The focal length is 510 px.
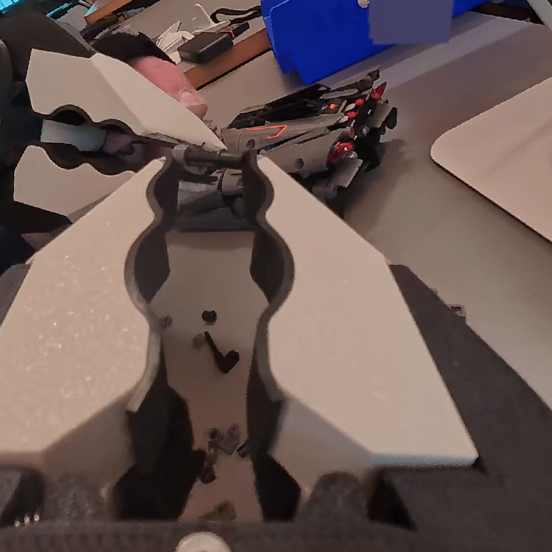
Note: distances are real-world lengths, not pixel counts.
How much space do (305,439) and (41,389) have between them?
0.037 m

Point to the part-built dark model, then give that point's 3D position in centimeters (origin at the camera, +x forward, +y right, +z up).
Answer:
(319, 128), at (36.2, 2.9, 10.8)

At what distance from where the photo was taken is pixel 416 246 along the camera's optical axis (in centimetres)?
34.0

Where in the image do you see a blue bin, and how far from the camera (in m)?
[312,22], 0.548 m

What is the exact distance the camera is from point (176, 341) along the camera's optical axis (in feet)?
1.199

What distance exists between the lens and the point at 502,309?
0.284m

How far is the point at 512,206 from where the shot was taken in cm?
32.7

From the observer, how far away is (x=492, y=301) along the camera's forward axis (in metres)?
0.290

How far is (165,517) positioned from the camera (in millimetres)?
267

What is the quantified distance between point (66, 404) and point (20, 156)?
0.174 m

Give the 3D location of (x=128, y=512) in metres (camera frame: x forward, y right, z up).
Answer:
(0.264, -0.075, -0.113)

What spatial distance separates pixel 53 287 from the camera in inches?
3.31

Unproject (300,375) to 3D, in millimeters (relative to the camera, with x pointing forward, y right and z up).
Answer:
(77, 3, -13)

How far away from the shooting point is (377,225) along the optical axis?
371 millimetres
